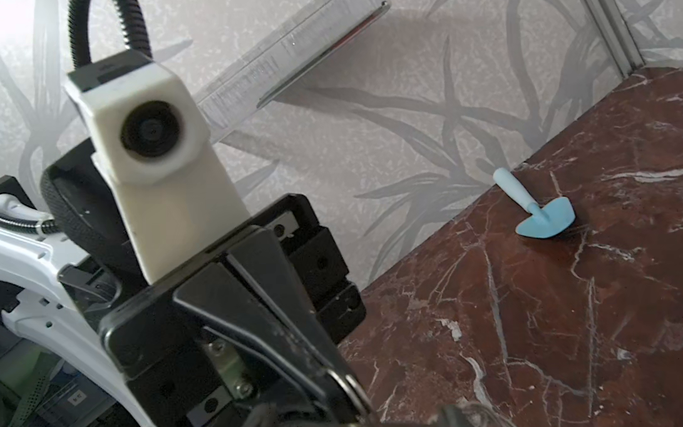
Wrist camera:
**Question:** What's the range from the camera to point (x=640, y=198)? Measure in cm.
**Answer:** I'd estimate 46.2 cm.

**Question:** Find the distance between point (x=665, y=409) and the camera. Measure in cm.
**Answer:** It's about 30.5 cm away.

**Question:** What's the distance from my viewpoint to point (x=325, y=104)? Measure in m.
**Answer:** Around 0.717 m.

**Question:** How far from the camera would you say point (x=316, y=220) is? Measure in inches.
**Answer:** Roughly 8.4 in.

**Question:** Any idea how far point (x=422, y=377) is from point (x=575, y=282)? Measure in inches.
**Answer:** Estimated: 7.5 in.

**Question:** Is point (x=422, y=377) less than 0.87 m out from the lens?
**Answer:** yes

